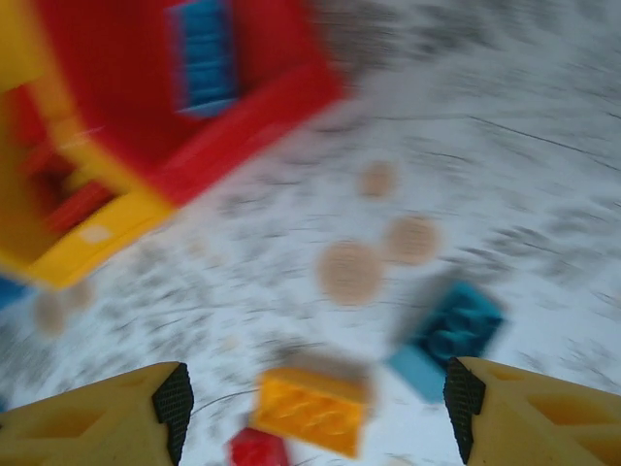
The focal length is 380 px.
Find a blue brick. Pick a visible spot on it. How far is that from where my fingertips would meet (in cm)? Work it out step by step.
Where the fingertips would meet: at (318, 377), depth ≈ 9.3 cm
Blue brick: at (462, 324), depth ≈ 18.2 cm
Ahead = object depth - fingertip depth = 18.2 - 9.3 = 8.9 cm
Right of the fingertips ≈ 7.1 cm
Down from the fingertips ≈ 0.9 cm
Total distance = √(ahead² + right² + down²) = √(8.9² + 7.1² + 0.9²) = 11.4 cm
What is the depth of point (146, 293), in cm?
27.4
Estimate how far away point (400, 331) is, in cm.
21.0
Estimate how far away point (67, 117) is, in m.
0.189
